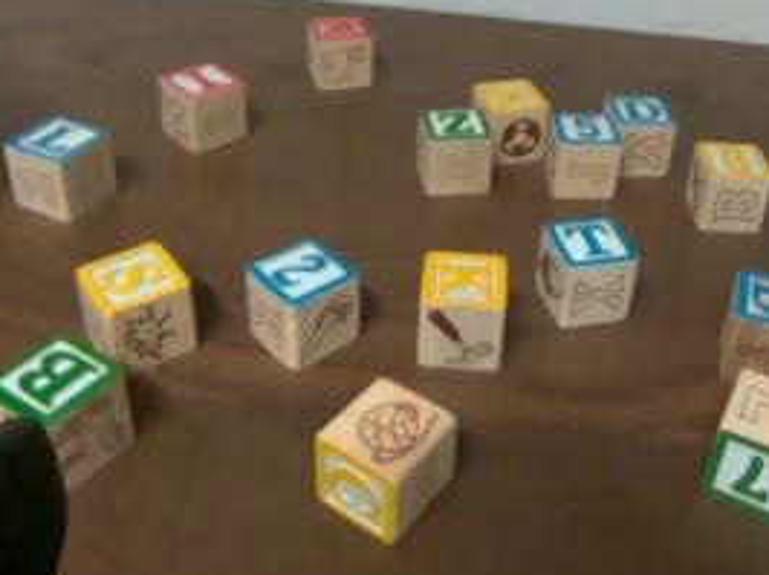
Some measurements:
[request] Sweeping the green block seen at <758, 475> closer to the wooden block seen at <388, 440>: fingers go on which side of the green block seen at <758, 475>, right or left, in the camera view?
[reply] right
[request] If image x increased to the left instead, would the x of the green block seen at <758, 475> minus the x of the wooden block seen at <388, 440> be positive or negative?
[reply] negative
